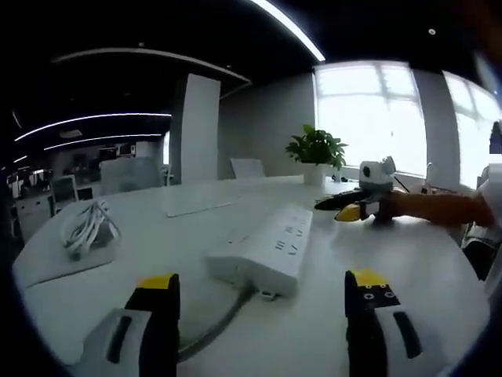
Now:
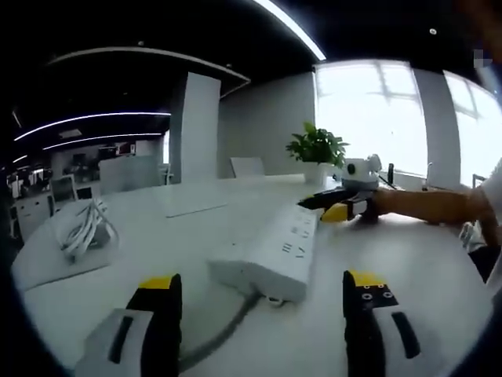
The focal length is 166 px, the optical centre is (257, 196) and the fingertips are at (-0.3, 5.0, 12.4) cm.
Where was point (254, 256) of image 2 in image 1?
[249, 254]
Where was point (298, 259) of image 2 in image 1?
[290, 256]
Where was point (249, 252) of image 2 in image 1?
[244, 250]
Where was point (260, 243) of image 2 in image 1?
[255, 241]
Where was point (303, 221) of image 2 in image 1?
[298, 220]
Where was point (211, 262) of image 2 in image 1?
[208, 259]
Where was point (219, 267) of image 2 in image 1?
[215, 263]
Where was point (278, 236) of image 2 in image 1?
[272, 234]
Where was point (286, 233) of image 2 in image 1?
[280, 232]
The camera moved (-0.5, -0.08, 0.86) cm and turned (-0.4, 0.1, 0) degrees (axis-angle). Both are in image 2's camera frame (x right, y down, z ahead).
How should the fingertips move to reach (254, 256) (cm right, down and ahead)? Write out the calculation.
In image 1: (249, 254)
Lens distortion: small
With the camera's turn undone = (249, 254) rotated by (0.4, -0.1, 0) degrees = (249, 253)
Disparity in x = 249 - 254 = -5 px, too small to triangulate
Depth by eye ~ 12.7 cm
Right of the camera ~ -0.2 cm
Down from the camera ~ 4.8 cm
From the fingertips = (right, down, depth) - fingertips = (-0.2, 4.8, 12.7) - (-0.3, 5.0, 12.4) = (0.1, -0.2, 0.3) cm
If I closed now, would that point be between the fingertips? yes
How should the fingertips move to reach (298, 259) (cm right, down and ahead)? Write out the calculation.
In image 1: (290, 256)
Lens distortion: small
With the camera's turn undone = (290, 256) rotated by (0.4, -0.1, 0) degrees = (290, 255)
Disparity in x = 290 - 298 = -8 px, too small to triangulate
Depth by eye ~ 13.5 cm
Right of the camera ~ 3.6 cm
Down from the camera ~ 5.5 cm
From the fingertips = (right, down, depth) - fingertips = (3.6, 5.5, 13.5) - (-0.3, 5.0, 12.4) = (3.9, 0.5, 1.1) cm
If I closed now, would that point be between the fingertips? maybe
